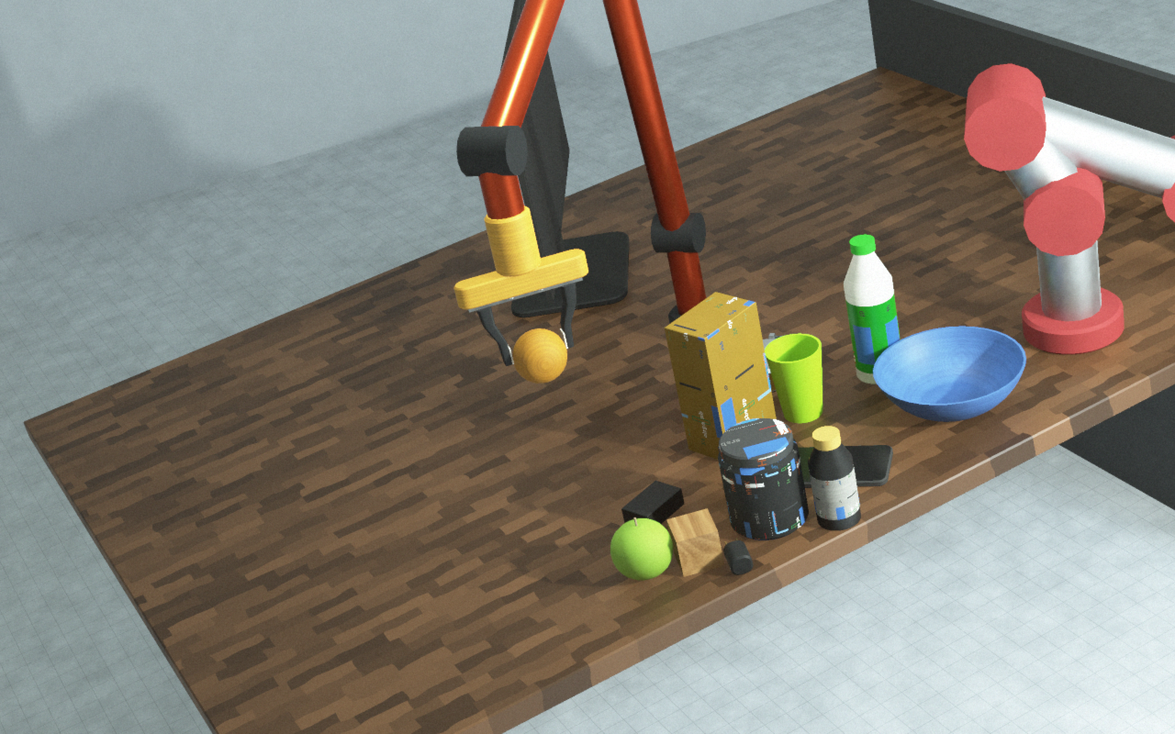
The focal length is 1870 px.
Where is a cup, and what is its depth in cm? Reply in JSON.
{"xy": [797, 375], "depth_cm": 225.5}
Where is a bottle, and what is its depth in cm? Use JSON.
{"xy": [833, 481], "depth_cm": 205.8}
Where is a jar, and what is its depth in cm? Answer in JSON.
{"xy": [762, 479], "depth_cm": 205.4}
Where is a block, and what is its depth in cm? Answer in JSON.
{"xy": [696, 542], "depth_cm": 205.6}
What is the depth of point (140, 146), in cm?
495.8
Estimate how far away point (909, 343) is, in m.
2.318
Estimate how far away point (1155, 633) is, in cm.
274.9
